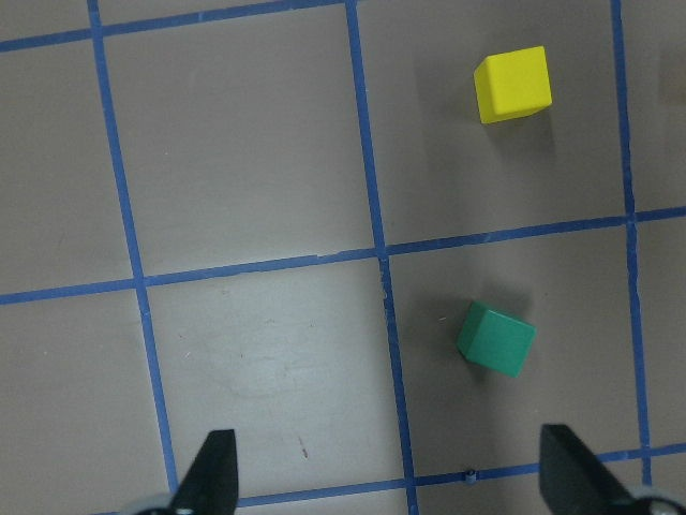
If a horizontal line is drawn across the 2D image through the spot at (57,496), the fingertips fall above it.
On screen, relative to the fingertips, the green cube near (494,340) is higher.
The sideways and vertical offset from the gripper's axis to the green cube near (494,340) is 4.8 in to the right and 1.8 in down.
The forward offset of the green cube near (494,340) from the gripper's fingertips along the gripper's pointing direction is 11.2 in.
